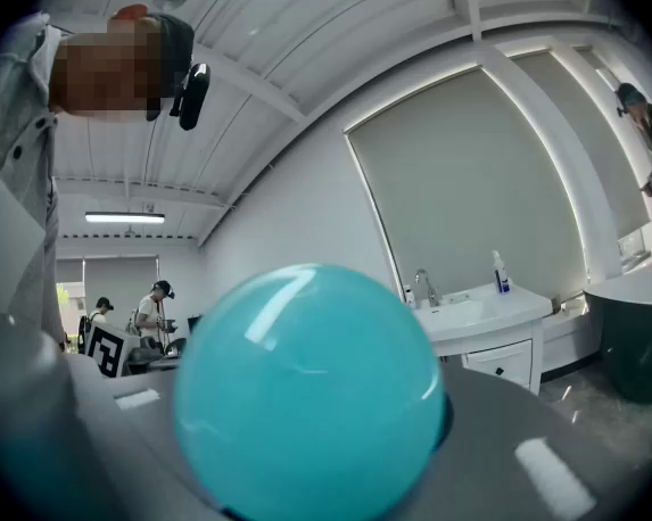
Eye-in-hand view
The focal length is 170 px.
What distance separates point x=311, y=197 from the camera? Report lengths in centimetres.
158.1 centimetres
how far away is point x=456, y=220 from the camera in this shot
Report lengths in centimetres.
100.6 centimetres
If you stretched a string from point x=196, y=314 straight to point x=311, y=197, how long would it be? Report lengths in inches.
137.5 inches
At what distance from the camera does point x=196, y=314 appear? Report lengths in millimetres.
3081 millimetres
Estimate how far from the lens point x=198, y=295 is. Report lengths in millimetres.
3227 millimetres
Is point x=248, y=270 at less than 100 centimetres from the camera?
no
